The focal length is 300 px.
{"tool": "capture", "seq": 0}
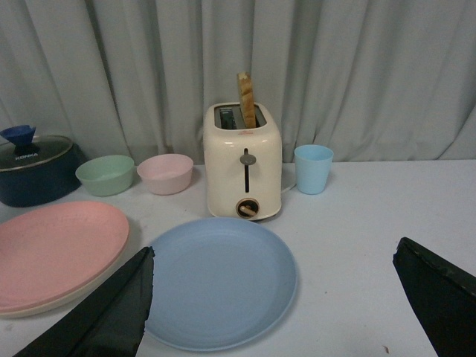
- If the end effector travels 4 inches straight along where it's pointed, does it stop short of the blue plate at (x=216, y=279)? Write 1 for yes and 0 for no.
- 1
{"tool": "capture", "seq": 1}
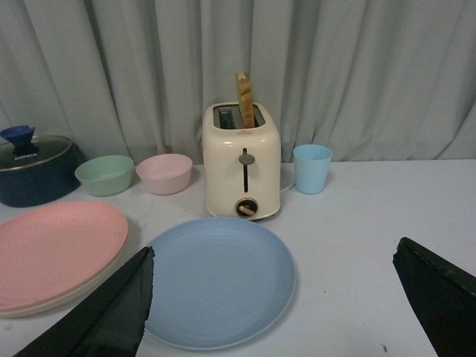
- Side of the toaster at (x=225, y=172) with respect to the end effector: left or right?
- left
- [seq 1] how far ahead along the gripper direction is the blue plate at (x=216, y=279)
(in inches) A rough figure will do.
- 8 inches
